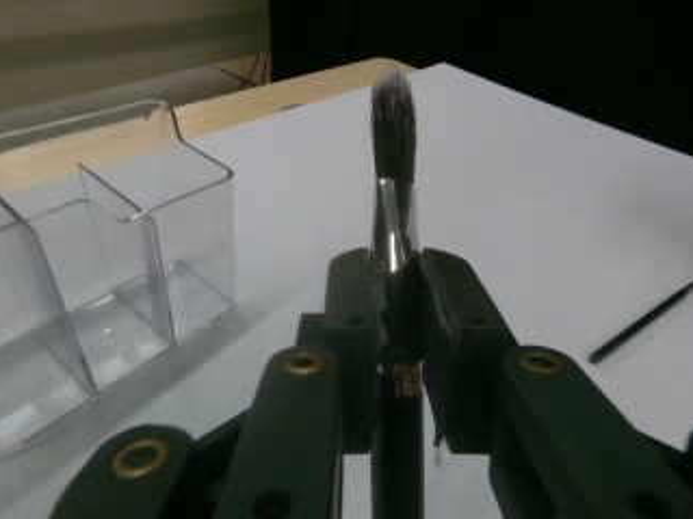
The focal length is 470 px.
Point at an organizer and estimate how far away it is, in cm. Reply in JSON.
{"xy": [61, 243], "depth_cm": 16.0}
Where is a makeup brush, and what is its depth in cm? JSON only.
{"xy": [397, 459], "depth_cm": 9.1}
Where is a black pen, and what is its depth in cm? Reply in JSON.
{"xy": [616, 340], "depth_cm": 28.0}
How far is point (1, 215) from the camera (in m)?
0.161
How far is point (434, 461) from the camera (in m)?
0.210
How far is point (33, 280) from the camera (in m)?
0.159
